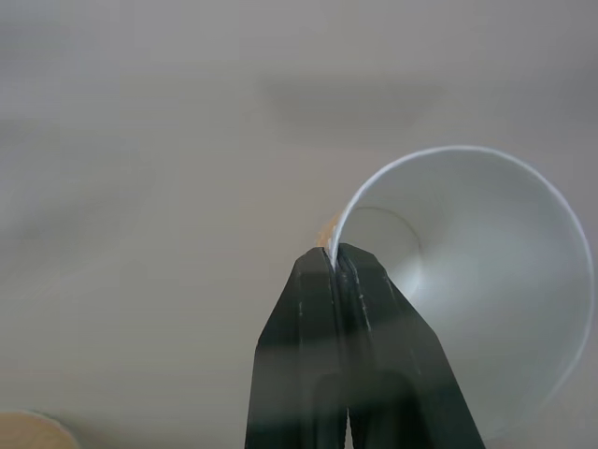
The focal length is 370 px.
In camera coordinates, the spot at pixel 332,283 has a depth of 7.6 centimetres.
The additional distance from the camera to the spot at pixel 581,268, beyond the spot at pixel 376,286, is 2.2 centimetres.
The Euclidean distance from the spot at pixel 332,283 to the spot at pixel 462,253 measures 8.8 centimetres.
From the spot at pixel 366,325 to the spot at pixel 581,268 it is 6.9 centimetres.
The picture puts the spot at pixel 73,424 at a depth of 15.6 centimetres.
